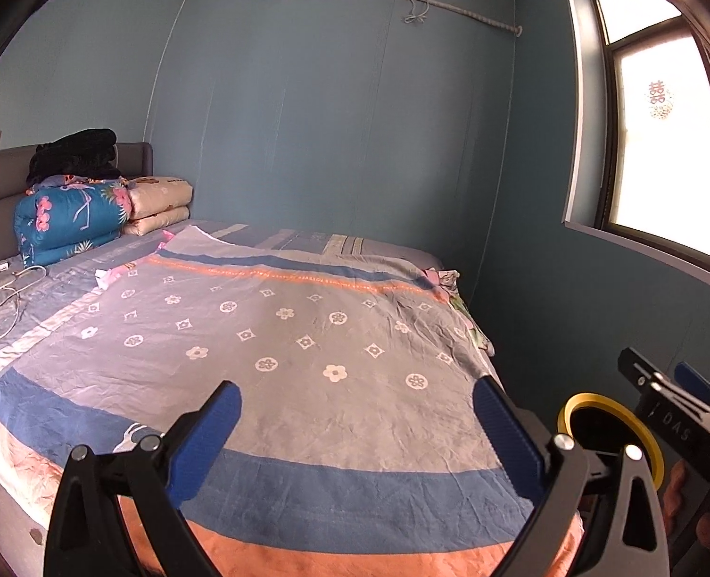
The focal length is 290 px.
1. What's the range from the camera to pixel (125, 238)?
121.2 centimetres.
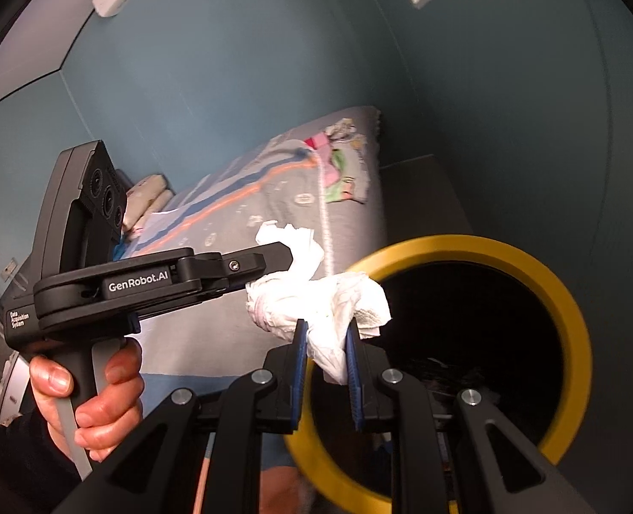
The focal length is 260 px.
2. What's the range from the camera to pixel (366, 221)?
56.2 centimetres.
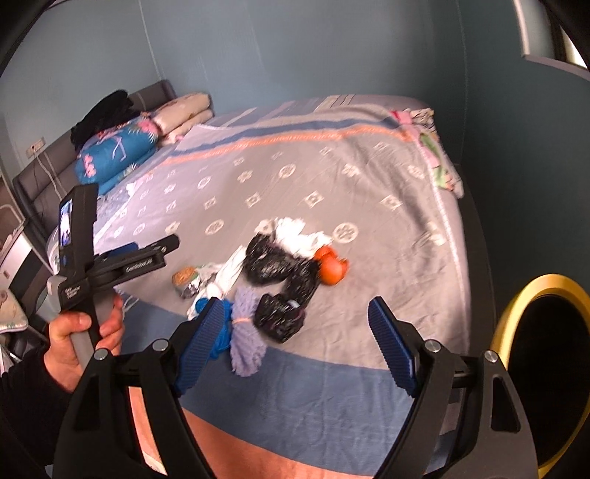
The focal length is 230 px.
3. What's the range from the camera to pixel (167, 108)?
136.5 centimetres.
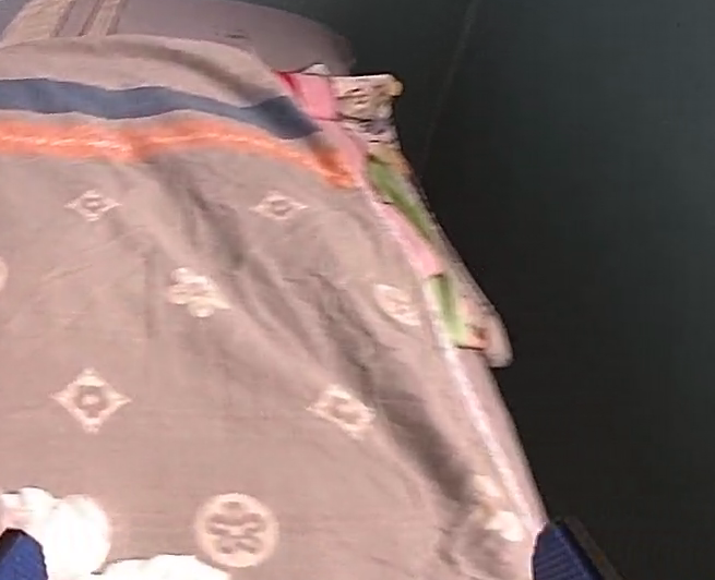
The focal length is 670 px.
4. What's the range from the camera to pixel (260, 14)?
134.0 centimetres.
